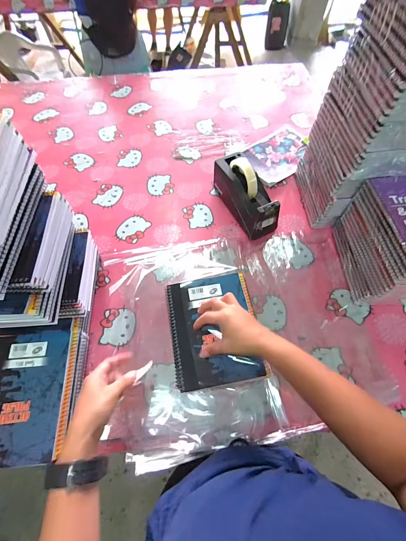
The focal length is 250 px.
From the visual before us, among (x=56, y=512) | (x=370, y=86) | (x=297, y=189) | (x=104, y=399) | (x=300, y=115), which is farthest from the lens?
(x=300, y=115)

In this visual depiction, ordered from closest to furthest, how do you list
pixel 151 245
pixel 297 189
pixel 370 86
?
pixel 370 86 → pixel 151 245 → pixel 297 189

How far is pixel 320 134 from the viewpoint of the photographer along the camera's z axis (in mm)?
546

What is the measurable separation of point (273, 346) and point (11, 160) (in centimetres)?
41.6

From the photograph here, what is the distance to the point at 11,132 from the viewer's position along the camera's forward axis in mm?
308

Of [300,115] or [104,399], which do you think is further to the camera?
[300,115]

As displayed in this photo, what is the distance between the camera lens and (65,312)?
0.434m

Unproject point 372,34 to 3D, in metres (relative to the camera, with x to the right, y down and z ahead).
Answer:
(0.254, -0.355, 0.376)

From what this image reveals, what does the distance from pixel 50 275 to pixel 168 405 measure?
0.989ft

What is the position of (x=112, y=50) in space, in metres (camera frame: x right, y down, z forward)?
(-0.463, -1.127, 1.284)

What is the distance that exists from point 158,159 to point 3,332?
0.581m

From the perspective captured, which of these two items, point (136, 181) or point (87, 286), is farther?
point (136, 181)

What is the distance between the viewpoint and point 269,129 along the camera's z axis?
2.658ft

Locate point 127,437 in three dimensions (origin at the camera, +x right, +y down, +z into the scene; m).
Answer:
(-0.130, 0.286, 0.429)

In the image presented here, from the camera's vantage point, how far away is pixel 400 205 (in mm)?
441

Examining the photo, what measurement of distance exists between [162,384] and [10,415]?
0.243m

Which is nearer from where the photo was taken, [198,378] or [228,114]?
[198,378]

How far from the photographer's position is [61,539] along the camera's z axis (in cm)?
25.7

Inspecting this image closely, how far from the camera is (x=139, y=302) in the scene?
1.769 ft

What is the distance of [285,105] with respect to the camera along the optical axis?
0.878 meters

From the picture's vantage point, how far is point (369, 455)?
29.3 centimetres

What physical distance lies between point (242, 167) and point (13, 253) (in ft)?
1.518

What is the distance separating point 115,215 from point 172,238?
168 millimetres
